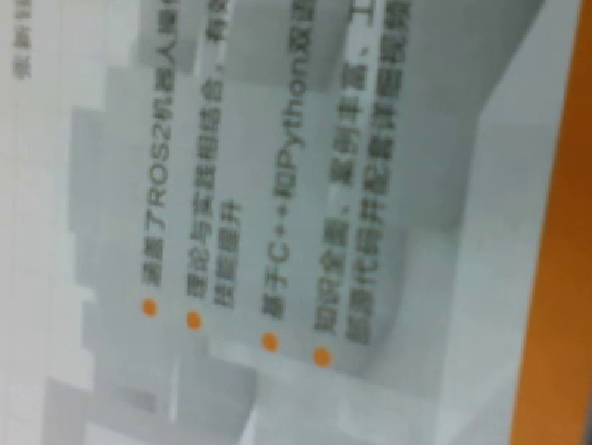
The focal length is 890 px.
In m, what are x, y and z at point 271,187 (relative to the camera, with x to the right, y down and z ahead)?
(-0.003, -0.005, 0.127)

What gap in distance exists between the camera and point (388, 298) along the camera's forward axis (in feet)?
0.40

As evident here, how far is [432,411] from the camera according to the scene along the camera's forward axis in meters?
0.12

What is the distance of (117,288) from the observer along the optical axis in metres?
0.14

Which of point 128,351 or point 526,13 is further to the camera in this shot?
point 128,351

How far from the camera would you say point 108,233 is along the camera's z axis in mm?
143

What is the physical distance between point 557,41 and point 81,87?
0.07 meters

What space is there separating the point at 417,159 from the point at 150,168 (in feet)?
0.14

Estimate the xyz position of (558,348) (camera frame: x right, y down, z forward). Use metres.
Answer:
(0.033, 0.016, 0.112)

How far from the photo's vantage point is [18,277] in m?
0.15

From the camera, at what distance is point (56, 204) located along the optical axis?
0.486 feet

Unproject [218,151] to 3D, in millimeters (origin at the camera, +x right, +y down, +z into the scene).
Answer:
(-11, -10, 131)

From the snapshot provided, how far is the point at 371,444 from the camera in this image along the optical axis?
0.413 ft

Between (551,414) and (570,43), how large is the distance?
0.05 m

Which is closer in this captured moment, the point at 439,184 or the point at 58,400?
the point at 439,184

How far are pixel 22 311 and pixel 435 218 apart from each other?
0.253ft

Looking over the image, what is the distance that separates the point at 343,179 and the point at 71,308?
0.06m

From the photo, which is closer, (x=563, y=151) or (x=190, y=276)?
(x=563, y=151)

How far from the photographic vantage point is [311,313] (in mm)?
127

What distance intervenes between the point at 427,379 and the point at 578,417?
0.065 feet

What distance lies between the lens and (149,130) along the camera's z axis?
137 millimetres
